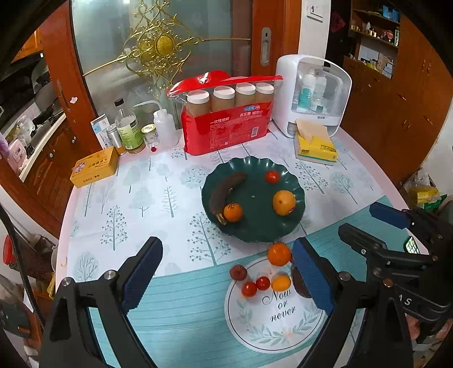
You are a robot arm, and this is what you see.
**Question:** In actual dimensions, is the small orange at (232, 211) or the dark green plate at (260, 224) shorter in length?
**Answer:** The small orange.

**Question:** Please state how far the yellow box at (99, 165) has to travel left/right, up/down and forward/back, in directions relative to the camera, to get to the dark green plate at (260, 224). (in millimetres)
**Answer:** 469 mm right, then 153 mm down, then 73 mm back.

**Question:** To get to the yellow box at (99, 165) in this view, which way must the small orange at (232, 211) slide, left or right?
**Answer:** Left.

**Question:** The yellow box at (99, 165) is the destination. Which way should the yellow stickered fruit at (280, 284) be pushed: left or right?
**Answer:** Left.

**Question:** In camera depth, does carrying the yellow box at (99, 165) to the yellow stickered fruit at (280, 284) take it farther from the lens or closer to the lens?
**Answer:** Closer.

